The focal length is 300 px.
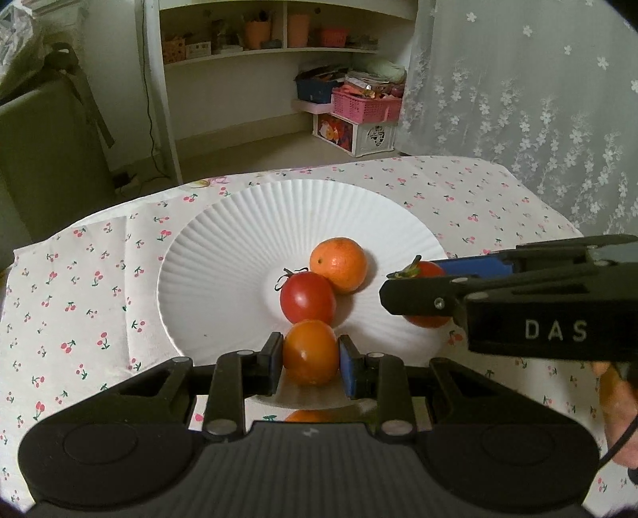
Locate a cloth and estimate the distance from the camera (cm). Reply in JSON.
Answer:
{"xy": [459, 195], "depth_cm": 35.9}

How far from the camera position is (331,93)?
1065 millimetres

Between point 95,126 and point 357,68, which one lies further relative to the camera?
point 357,68

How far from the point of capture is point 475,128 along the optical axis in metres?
0.750

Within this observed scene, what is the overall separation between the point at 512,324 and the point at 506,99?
35.83 inches

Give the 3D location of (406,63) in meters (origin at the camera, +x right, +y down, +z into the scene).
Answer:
(0.397, -0.861, 0.948)

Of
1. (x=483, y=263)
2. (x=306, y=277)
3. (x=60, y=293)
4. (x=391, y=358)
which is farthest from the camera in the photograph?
(x=60, y=293)

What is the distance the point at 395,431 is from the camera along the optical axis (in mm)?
59

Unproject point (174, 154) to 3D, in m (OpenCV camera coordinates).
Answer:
(-0.385, -0.338, 0.738)

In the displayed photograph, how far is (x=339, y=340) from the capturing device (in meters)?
0.141

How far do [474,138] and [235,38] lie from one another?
2.981 ft

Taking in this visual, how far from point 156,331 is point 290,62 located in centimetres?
130.2

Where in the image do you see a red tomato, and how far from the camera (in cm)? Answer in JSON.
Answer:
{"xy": [307, 297], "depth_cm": 18.6}

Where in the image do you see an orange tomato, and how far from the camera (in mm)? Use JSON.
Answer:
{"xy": [310, 353], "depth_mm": 130}

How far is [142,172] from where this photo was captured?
0.994m

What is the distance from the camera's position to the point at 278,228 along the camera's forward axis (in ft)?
0.848

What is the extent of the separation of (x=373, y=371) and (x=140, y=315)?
0.642ft

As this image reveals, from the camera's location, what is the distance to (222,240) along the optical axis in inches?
9.25

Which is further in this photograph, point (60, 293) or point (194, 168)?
point (194, 168)

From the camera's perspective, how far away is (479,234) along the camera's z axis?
30.2 centimetres

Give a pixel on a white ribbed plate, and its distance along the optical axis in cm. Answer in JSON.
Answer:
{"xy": [223, 239], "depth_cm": 23.6}
